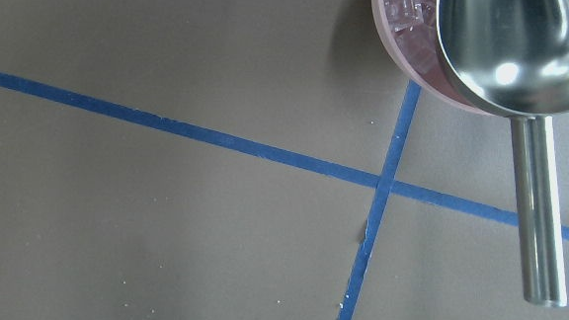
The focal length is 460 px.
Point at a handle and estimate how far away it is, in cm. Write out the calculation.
Position in the image: (532, 133)
Edges: (531, 118), (546, 305)
Apparent size = sqrt((546 - 531)**2 + (305 - 118)**2) = 188 px
True size ~ 9.3 cm
Depth = focal length * true size / apparent size = 460 * 9.3 / 188 = 22.8 cm
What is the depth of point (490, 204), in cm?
34.0
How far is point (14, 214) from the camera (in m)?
0.323
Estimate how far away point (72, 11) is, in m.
0.317
